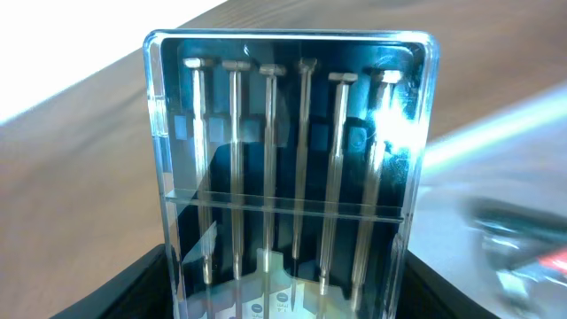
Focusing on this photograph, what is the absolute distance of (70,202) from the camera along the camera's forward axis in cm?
41.5

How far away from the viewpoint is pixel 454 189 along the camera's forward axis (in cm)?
28.0

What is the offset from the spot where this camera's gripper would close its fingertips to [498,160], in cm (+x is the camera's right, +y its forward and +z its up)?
(20.5, 17.9, 3.3)

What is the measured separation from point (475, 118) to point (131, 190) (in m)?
0.421

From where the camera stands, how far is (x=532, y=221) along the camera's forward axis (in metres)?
0.258

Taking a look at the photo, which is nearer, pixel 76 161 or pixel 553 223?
pixel 553 223

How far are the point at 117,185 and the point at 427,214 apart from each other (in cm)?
39.1

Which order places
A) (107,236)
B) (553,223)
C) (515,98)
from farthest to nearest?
(107,236)
(515,98)
(553,223)

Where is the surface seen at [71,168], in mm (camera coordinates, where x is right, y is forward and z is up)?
(-321, 427, -14)

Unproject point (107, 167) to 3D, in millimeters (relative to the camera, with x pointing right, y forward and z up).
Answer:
(-254, 407, -10)

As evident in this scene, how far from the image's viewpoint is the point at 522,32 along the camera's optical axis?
0.289 metres

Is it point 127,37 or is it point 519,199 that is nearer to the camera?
point 519,199

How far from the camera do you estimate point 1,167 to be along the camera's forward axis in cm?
47.0

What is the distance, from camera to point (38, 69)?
0.401 meters

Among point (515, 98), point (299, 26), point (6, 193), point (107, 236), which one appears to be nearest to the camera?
point (515, 98)

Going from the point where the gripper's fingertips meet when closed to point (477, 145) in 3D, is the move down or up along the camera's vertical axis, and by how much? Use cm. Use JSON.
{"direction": "up", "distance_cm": 4.7}

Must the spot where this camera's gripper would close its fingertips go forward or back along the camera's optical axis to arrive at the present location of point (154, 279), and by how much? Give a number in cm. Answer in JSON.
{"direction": "back", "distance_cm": 2.6}

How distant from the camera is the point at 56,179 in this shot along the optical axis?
0.431 metres

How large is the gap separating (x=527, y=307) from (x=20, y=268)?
0.624 metres

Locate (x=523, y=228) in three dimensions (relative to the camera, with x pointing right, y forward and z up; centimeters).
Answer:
(21.6, 25.9, -6.2)

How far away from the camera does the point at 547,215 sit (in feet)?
0.838

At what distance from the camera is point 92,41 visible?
386mm

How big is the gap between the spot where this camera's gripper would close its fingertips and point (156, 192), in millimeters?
329

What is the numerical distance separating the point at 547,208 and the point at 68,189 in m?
0.580

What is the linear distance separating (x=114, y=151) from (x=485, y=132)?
460mm

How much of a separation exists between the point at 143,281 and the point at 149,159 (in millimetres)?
359

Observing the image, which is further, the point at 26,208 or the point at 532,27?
the point at 26,208
